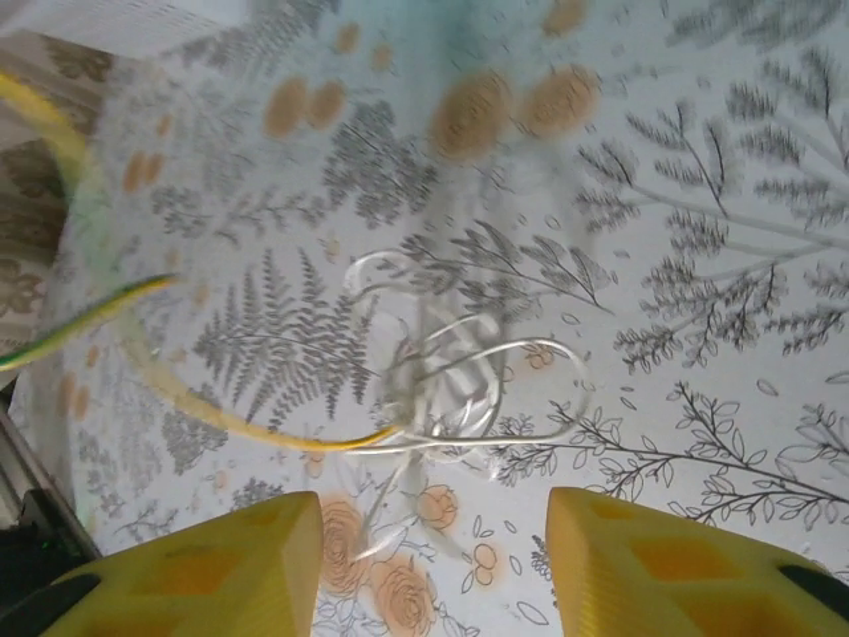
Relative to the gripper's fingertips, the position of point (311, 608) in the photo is lower.
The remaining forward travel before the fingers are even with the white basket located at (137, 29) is 365mm.
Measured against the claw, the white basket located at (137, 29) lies left.
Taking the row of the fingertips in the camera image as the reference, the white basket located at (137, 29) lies above it.
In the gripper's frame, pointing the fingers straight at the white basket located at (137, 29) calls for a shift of 213mm to the left and 105mm up.
